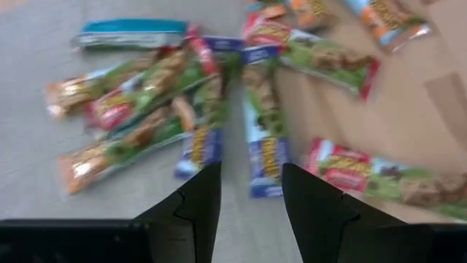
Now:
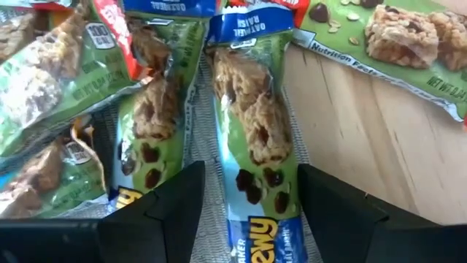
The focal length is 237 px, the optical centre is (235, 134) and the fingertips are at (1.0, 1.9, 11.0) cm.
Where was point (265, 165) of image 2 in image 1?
[269, 112]
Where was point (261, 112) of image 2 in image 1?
[265, 89]
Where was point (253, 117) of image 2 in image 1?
[261, 92]
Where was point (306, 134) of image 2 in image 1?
[288, 102]
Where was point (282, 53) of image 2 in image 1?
[275, 66]
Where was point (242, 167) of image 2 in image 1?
[257, 114]
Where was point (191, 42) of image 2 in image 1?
[232, 61]
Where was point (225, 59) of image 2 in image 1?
[248, 68]
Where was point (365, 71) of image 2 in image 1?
[312, 74]
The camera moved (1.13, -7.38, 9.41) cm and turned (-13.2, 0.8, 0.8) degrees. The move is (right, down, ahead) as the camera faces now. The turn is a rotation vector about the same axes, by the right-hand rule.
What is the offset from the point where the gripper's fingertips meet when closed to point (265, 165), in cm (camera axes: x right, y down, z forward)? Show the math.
In image 1: (269, 112)
Lens distortion: small
Corrected for the turn = (269, 112) rotated by (13.2, -0.8, -0.8) degrees = (267, 54)
Disparity in y = 54 - 165 = -111 px
Pixels from centre = 54 - 134 = -80 px
Depth = (focal length * move down - pixels from centre * move ahead) / disparity = (237 * (-7.38) - (-80) * 9.41) / (-111) = (-1749.06 - (-752.8)) / (-111) = -996.26 / (-111) = 9.0 cm
Right of the camera = (x - centre x) * depth / focal length = (265 - 235) * 9.0 / 237 = 1.1 cm
Down from the camera = (y - centre y) * depth / focal length = (165 - 134) * 9.0 / 237 = 1.2 cm
Offset = (right, down, depth) - fingertips = (1.1, 1.2, 9.0) - (1.0, 1.9, 11.0) = (0.1, -0.7, -2.0) cm
If I closed now, would that point be between the fingertips? maybe
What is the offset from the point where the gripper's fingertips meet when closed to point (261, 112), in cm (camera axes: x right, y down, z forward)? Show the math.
In image 1: (265, 89)
Lens distortion: small
Corrected for the turn = (265, 89) rotated by (13.2, -0.8, -0.8) degrees = (263, 28)
Disparity in y = 28 - 112 = -84 px
Pixels from centre = 28 - 134 = -106 px
Depth = (focal length * move down - pixels from centre * move ahead) / disparity = (237 * (-7.38) - (-106) * 9.41) / (-84) = (-1749.06 - (-997.46)) / (-84) = -751.6 / (-84) = 8.9 cm
Right of the camera = (x - centre x) * depth / focal length = (261 - 235) * 8.9 / 237 = 1.0 cm
Down from the camera = (y - centre y) * depth / focal length = (112 - 134) * 8.9 / 237 = -0.8 cm
Offset = (right, down, depth) - fingertips = (1.0, -0.8, 8.9) - (1.0, 1.9, 11.0) = (0.0, -2.7, -2.1) cm
If I closed now, would that point be between the fingertips? no
